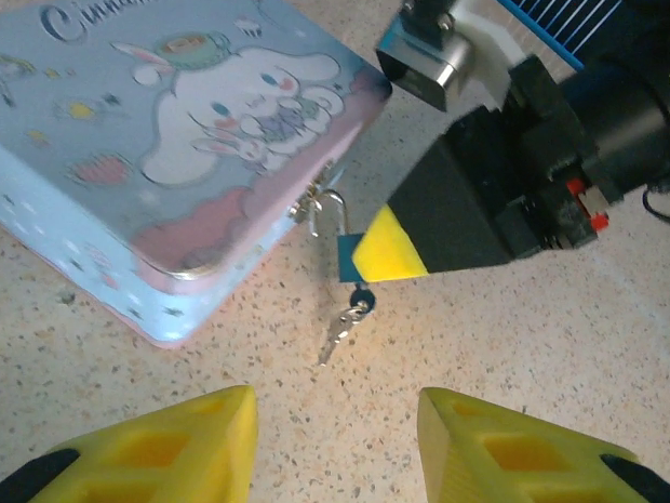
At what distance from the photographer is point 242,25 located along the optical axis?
20.8 centimetres

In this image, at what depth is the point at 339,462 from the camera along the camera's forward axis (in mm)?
190

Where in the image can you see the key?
[356, 304]

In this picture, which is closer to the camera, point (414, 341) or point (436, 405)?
point (436, 405)

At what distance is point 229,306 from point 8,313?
9.2 cm

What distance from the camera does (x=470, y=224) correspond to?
0.563ft

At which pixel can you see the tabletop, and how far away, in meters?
(548, 385), 0.258 meters

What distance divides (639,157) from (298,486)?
19.0cm

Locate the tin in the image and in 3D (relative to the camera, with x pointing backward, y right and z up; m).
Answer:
(149,157), at (-0.148, -0.066, 0.033)

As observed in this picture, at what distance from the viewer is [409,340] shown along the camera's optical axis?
0.782ft

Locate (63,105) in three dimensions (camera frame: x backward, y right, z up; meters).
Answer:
(-0.146, -0.095, 0.051)

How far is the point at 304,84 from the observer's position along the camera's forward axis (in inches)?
7.90

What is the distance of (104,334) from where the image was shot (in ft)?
0.597

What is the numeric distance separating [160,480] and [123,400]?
0.132 meters

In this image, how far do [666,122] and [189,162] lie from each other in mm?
176

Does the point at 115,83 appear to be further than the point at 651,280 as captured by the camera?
No

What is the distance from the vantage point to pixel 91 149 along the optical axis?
141 millimetres

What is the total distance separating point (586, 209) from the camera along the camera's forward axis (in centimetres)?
14.3

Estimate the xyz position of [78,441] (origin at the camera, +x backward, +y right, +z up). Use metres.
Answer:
(-0.067, -0.042, -0.031)

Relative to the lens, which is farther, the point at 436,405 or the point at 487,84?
the point at 487,84
